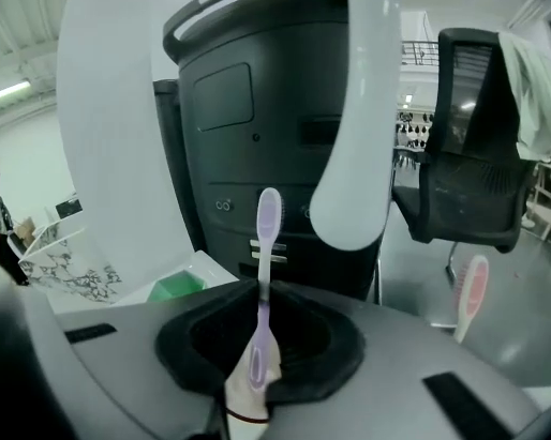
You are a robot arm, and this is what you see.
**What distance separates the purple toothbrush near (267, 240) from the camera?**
About 0.112 metres

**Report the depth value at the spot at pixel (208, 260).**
About 0.280 metres

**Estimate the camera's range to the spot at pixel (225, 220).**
About 0.424 metres

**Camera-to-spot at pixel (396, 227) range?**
About 1.179 metres

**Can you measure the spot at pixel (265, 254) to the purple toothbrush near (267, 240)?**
About 0.010 metres

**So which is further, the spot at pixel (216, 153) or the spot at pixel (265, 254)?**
The spot at pixel (216, 153)

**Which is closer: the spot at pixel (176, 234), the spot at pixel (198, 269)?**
The spot at pixel (198, 269)

